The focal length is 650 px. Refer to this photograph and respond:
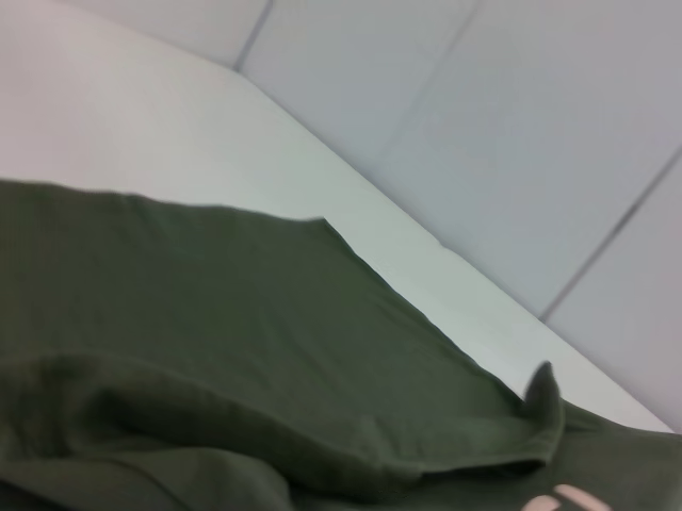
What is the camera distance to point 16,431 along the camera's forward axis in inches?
10.60

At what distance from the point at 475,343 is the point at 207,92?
0.583 metres

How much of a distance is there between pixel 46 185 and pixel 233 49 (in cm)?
87.3

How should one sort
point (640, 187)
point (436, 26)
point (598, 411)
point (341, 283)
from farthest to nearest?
point (436, 26)
point (640, 187)
point (598, 411)
point (341, 283)

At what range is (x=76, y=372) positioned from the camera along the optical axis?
29.7cm

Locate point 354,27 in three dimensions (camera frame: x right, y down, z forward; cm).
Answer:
(3.6, -41.4, 115.7)

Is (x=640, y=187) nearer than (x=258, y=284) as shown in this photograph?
No

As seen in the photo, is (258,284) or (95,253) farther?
(258,284)

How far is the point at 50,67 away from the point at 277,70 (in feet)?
1.993

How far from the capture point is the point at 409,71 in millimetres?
1089

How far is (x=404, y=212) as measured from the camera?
3.492 ft

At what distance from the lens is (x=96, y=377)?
297 millimetres

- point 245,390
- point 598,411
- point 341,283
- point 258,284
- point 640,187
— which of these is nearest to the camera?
point 245,390

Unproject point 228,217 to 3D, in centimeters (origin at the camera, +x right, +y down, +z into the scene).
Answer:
(-9.6, -3.8, 59.0)

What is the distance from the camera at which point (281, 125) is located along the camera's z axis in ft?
3.612

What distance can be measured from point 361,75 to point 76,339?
90.5 centimetres

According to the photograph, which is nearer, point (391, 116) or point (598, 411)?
point (598, 411)

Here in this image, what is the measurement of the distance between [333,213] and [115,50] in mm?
390

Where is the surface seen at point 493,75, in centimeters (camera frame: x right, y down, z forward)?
(24.5, -28.4, 100.1)

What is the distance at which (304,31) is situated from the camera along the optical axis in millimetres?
1218

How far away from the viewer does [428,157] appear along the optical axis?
1.062 m

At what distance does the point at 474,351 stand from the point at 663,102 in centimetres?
45.6

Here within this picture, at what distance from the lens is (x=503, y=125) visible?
3.244 ft
